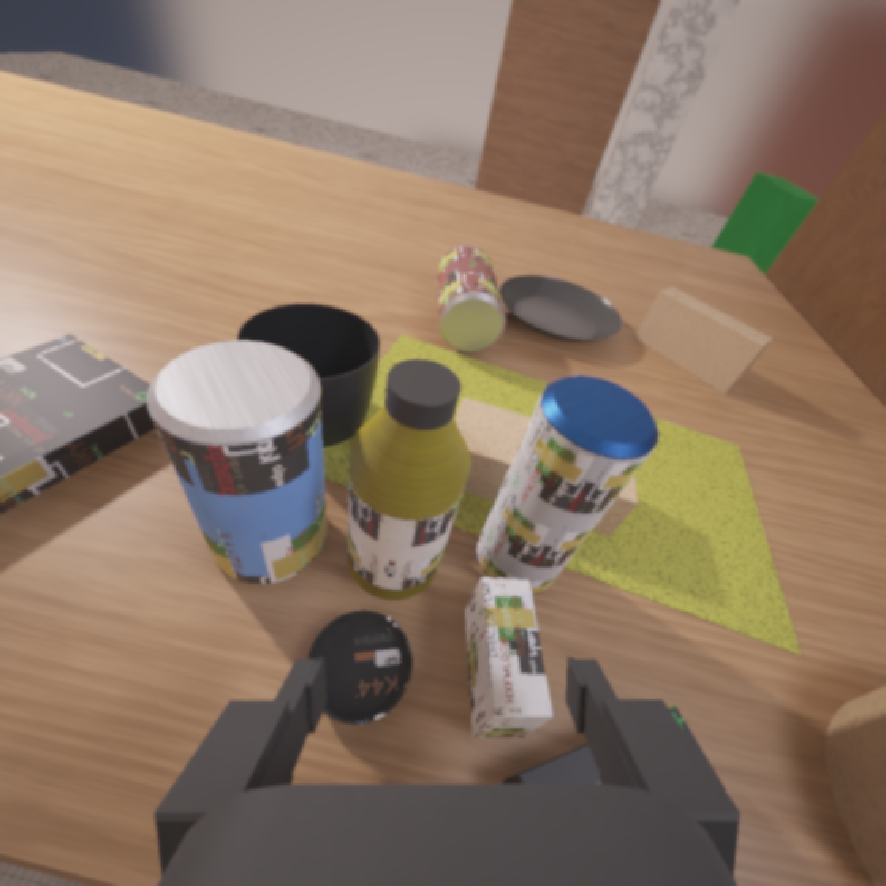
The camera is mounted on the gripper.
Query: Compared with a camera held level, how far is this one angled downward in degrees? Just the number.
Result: 45
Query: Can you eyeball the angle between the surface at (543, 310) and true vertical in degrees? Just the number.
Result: 90
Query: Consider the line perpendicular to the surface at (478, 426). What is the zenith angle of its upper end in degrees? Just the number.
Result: 0
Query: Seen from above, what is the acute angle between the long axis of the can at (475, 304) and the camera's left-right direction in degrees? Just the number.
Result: 89
